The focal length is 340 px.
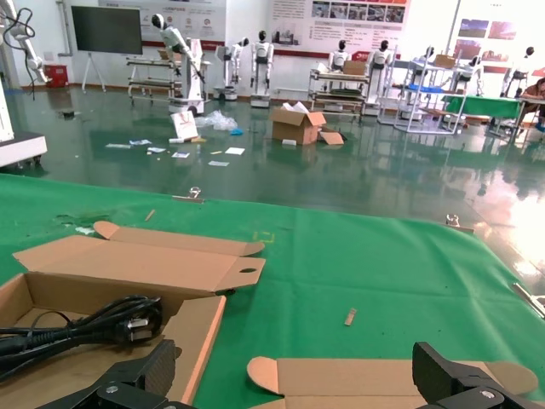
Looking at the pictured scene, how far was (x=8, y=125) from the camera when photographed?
7.561ft

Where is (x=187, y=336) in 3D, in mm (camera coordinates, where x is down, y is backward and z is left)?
(128, -327, 85)

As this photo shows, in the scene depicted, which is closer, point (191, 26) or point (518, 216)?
point (518, 216)

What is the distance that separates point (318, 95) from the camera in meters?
4.729

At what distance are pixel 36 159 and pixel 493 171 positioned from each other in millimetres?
4198

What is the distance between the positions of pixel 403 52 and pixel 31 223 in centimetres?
505.1

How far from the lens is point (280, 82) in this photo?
5.055 metres

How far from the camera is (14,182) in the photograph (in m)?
0.760

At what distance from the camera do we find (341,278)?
0.530 meters

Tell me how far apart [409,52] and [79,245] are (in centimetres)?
509.2

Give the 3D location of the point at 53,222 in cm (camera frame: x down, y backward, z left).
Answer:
(3.0, -60.9, 40.8)

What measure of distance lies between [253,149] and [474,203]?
207.4 cm

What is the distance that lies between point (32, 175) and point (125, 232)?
2470 millimetres

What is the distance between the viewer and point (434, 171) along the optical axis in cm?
324.1

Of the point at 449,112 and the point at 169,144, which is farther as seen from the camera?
the point at 449,112

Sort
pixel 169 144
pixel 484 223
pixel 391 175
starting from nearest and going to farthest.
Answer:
pixel 484 223
pixel 391 175
pixel 169 144

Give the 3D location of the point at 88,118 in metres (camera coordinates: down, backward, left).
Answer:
(-1.064, -3.971, 2.224)

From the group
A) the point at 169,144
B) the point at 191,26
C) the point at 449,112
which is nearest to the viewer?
the point at 169,144

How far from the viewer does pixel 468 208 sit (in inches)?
98.90

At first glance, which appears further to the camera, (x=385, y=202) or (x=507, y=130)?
(x=507, y=130)

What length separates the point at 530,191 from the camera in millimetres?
2934

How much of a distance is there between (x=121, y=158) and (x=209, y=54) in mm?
2823

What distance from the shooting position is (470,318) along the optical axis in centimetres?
47.1
